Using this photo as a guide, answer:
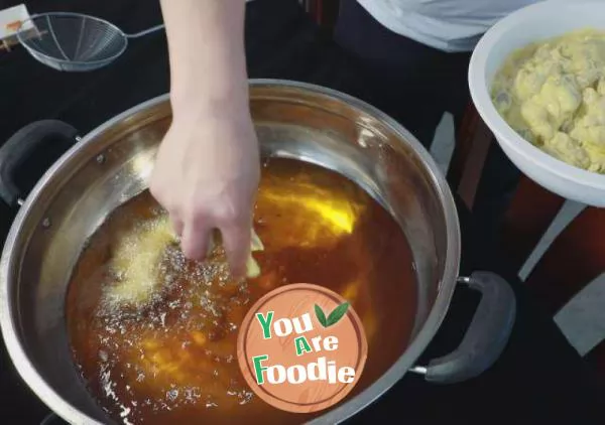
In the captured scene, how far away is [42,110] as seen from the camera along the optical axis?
639mm

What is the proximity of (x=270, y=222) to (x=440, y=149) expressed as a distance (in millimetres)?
586

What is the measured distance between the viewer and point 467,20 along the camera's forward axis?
0.62 m

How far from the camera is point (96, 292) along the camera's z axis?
1.76 ft

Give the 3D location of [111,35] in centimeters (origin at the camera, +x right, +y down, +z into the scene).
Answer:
(-21, -20, 69)

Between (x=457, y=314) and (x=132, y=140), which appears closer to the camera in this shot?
(x=457, y=314)

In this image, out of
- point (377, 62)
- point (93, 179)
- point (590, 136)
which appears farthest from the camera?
point (377, 62)

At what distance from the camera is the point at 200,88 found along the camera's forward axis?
1.20 ft

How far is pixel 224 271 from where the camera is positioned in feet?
1.75

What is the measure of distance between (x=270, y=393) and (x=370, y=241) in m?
0.17

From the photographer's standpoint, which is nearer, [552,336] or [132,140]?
[552,336]

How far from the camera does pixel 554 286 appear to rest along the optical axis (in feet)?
2.11

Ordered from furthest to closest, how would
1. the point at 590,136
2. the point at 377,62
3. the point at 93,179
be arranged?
the point at 377,62
the point at 93,179
the point at 590,136

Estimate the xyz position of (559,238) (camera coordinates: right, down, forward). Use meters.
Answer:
(0.25, 0.03, 0.61)

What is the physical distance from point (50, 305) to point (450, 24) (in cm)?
46

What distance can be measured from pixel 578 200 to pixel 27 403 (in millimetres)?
461

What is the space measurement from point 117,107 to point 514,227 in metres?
0.45

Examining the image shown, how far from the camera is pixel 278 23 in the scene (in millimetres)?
705

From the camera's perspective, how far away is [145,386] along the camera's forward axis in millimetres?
480

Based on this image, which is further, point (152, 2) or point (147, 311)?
point (152, 2)

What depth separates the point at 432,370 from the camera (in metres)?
0.41

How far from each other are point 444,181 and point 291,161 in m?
0.18

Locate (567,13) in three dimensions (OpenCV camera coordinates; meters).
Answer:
(0.24, -0.18, 0.56)
